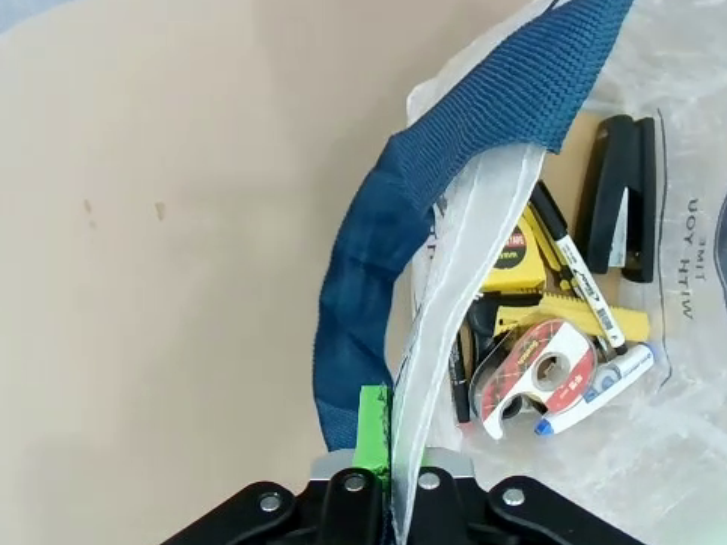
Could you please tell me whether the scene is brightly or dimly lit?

The scene is brightly lit.

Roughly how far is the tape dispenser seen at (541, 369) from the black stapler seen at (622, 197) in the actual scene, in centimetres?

Roughly 13.4 centimeters.

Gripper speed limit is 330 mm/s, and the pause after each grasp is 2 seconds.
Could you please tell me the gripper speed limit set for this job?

330 mm/s

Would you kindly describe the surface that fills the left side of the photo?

It is a plain, light beige surface with a few small brownish marks.

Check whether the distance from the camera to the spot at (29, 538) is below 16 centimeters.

No.

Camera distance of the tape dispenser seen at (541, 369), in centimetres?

Roughly 33.1 centimeters.

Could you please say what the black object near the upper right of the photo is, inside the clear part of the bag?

It is a stapler.

